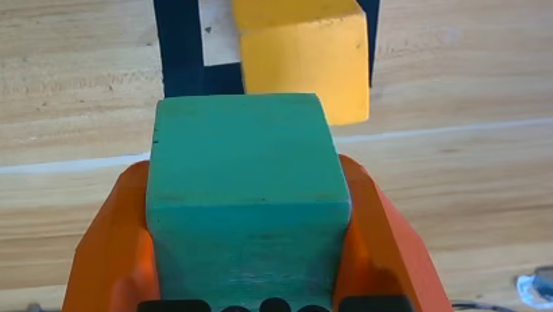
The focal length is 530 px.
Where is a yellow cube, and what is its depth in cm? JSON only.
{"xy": [302, 29], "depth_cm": 16.1}
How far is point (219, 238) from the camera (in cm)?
11.2
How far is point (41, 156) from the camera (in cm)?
27.9
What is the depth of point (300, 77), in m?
0.169
